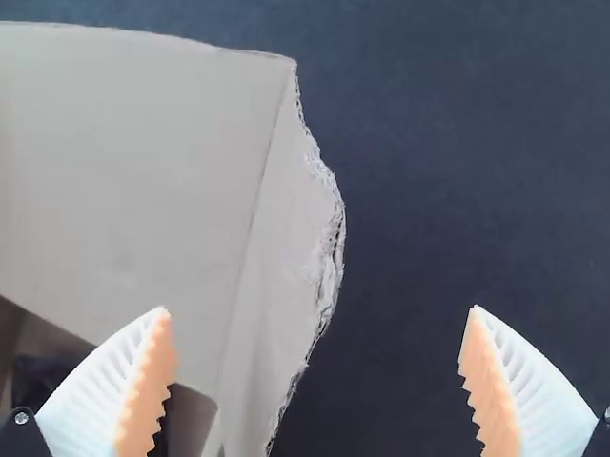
distance from camera to the point at x=547, y=90? Give it in mm. No need to be exact. Tell me briefly.
341 mm.

distance from camera to the point at x=563, y=231? Give it in mm. No need to be exact. Tell me briefly.
299 mm.

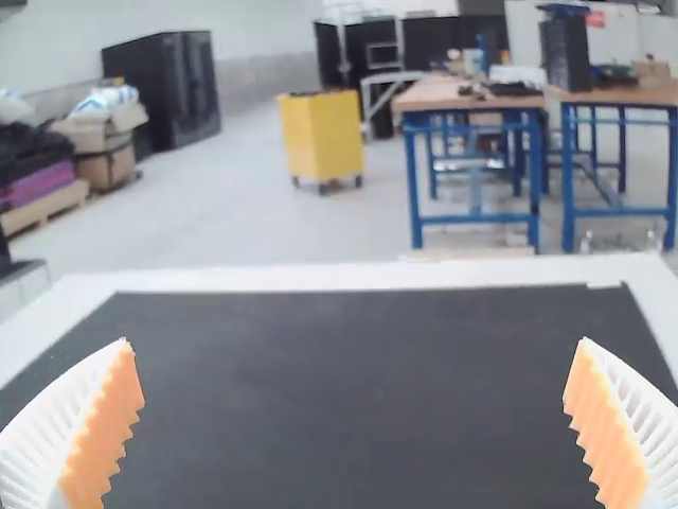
distance from camera to the point at x=590, y=76? Give it in mm. No need to be exact. Tell me briefly.
2568 mm.

distance from camera to the point at x=393, y=415? Give it in mm. No need to be exact. Tell me briefly.
655 mm.

